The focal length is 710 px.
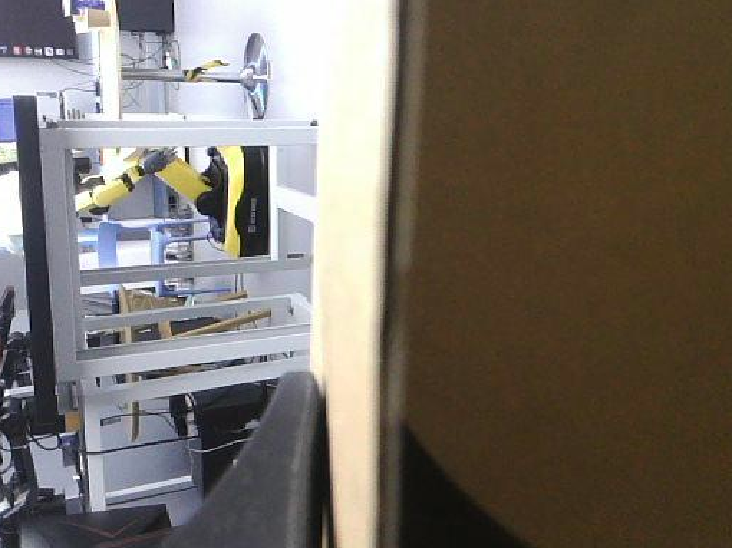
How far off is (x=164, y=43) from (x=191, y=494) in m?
3.436

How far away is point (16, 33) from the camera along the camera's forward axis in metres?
4.905

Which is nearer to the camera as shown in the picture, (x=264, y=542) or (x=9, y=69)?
(x=264, y=542)

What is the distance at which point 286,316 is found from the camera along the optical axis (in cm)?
300.1

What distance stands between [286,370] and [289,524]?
2.088 m

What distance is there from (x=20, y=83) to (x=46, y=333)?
3910 millimetres

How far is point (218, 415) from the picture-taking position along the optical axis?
2.342 metres

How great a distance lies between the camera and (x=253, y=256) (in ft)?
11.134

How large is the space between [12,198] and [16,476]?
1018mm

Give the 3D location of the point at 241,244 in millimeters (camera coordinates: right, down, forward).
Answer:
(-593, -141, 3356)

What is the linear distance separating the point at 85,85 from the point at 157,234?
1.904 metres

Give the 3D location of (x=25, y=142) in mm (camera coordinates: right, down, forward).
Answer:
(-837, -323, 1696)

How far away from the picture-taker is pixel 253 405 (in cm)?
237.9

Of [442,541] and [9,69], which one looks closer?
[442,541]

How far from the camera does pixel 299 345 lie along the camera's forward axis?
205.4cm

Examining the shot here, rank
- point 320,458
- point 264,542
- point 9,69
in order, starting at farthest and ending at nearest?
point 9,69, point 320,458, point 264,542

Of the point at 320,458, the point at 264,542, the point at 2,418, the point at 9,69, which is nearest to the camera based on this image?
the point at 264,542

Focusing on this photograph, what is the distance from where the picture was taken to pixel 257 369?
6.837 ft

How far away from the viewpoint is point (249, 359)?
213.8 cm

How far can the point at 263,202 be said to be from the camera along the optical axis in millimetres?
3360

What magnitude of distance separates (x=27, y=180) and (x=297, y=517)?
6.080 feet

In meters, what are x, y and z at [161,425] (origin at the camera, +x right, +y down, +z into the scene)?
(-0.722, 0.534, 2.506)

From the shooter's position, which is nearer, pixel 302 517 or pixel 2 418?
pixel 302 517
